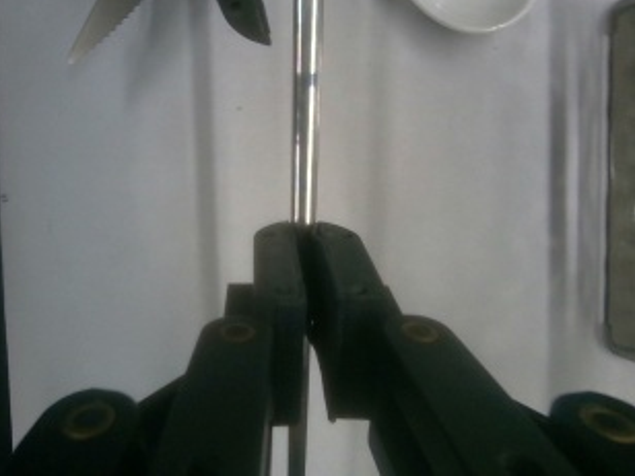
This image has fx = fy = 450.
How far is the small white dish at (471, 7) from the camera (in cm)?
16.5
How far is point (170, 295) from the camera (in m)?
0.174
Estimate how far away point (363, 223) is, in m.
0.180
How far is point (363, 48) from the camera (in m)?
0.178
